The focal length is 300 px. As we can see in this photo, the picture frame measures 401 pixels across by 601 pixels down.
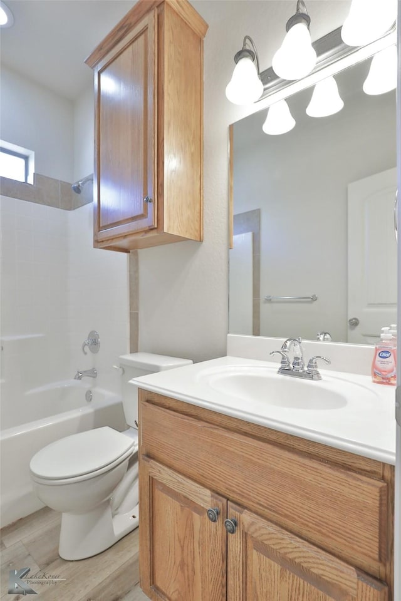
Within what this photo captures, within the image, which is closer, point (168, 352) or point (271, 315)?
point (271, 315)

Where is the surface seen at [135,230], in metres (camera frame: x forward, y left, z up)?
(1.38, 0.30, 0.32)

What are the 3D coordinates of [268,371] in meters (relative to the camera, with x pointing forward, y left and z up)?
(1.07, -0.24, -0.26)

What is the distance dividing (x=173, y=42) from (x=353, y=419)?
1.58 m

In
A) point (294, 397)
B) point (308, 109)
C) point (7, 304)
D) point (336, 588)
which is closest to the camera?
point (336, 588)

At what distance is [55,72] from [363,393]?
9.13 feet

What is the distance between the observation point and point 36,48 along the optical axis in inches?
76.9

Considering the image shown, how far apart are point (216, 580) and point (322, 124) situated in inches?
58.0

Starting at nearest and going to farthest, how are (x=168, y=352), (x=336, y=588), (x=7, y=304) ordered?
(x=336, y=588)
(x=168, y=352)
(x=7, y=304)

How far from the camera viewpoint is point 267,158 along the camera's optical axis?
127 cm

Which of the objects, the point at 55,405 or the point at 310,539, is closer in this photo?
the point at 310,539

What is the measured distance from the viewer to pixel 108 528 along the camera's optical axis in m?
1.35

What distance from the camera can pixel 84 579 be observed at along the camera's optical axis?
118cm

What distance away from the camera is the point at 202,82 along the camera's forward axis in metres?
1.46

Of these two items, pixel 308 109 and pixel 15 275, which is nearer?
pixel 308 109

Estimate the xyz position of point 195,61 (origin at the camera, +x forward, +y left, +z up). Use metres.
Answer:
(1.42, 0.02, 1.14)

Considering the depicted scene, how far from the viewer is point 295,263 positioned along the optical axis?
1190 mm

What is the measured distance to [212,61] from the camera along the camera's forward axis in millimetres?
1435

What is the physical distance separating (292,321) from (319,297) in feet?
0.46

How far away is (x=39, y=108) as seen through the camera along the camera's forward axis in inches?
92.5

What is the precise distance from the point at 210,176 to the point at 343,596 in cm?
148

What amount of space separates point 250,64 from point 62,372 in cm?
241

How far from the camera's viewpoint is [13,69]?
84.7 inches
